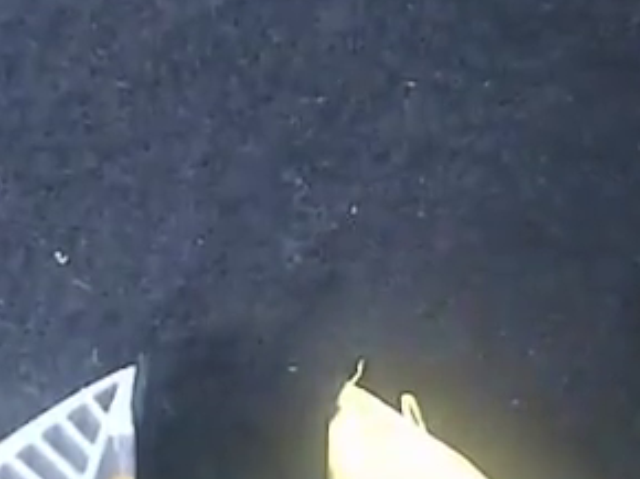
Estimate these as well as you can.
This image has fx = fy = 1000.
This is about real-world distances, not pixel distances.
distance from pixel [276, 43] to pixel [572, 367] is roughly 6 centimetres
The camera sees pixel [276, 43] at a depth of 14 centimetres.
Comparing how far pixel [464, 38] and pixel [420, 444] are from the camera, the farther is pixel [464, 38].
From where the picture was taken, pixel [572, 367] is about 14 centimetres away.
Along the camera's viewing axis, pixel [129, 283] is 13 centimetres out.
The distance of pixel [338, 230] from pixel [422, 131] is about 2 centimetres.
From the lens, pixel [338, 230] is about 14 centimetres away.
Pixel [422, 131] lies at roughly 14 centimetres from the camera.
